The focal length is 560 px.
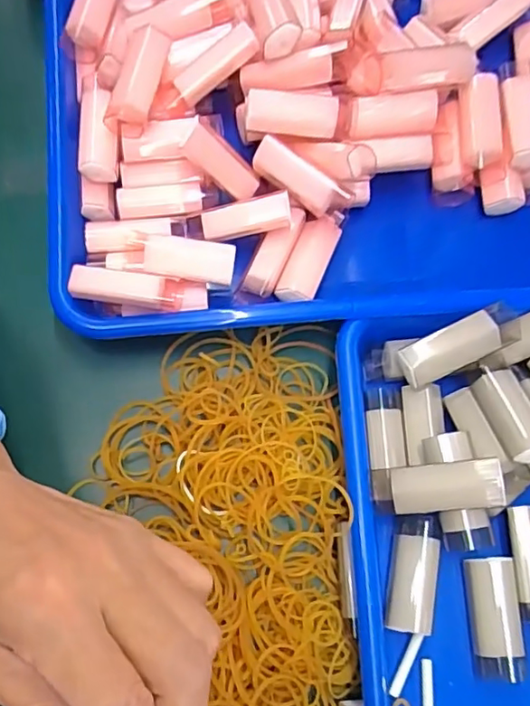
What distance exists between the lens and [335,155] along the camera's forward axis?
0.334 meters

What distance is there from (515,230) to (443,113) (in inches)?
3.25

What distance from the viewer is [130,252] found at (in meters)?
0.330

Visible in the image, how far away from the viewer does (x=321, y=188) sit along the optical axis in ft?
1.091

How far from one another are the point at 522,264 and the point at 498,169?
5.8 cm

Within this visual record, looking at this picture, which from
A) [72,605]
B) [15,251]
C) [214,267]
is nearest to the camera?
[72,605]

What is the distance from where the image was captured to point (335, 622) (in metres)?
0.276

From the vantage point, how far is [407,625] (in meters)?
0.274

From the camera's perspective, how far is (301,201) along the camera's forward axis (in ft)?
1.136

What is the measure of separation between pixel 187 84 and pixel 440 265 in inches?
7.38

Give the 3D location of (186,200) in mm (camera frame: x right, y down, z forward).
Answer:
(-49, -86, 347)

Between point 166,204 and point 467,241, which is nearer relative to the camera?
point 166,204

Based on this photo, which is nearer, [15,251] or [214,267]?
[214,267]

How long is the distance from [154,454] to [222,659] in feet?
0.380

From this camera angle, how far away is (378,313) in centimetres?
32.4

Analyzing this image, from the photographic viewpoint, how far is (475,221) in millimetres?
384

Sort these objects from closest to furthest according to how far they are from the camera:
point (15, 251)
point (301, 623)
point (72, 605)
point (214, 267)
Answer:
point (72, 605) → point (301, 623) → point (214, 267) → point (15, 251)

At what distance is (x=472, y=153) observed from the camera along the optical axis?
365 millimetres

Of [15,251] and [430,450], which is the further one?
[15,251]

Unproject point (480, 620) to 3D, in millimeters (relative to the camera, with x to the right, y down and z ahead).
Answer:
(111, 140, 283)

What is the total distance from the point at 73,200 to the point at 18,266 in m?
0.056

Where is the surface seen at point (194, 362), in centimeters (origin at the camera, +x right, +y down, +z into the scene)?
(-4.3, 0.7, 32.9)

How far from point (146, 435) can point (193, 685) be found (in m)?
0.172
